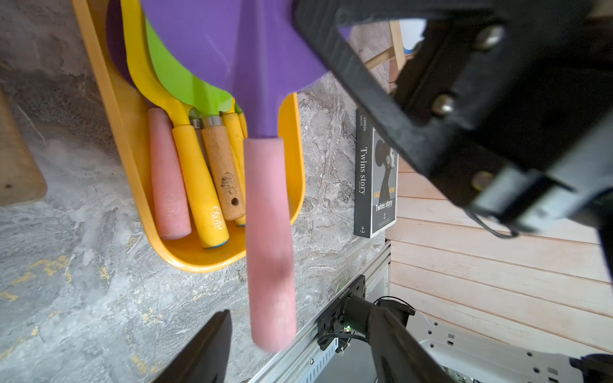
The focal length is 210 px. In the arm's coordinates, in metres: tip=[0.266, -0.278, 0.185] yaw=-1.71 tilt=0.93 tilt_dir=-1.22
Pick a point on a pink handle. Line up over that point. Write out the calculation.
Pink handle: at (268, 232)
Where the gripper would land: (291, 312)
Offset right in the image ≈ -0.013 m
Offset up in the image ≈ 0.038 m
Image right, in the arm's axes = (cos(yaw), sin(yaw)) = (cos(-1.71), sin(-1.71)) = (-0.139, -0.990)
Image up, in the arm's axes = (-sin(yaw), cos(yaw)) = (0.990, -0.139)
Move = offset right × image right + offset up × image up = -0.013 × (-0.139, -0.990) + 0.038 × (0.990, -0.139) = (0.039, 0.008) m
New position = tip + move = (0.266, -0.278) + (0.039, 0.008) = (0.305, -0.270) m
Length of the move = √(0.039² + 0.008²) = 0.040 m
Lined up before moving (within 0.02 m)? 0.040 ≥ 0.02, so no
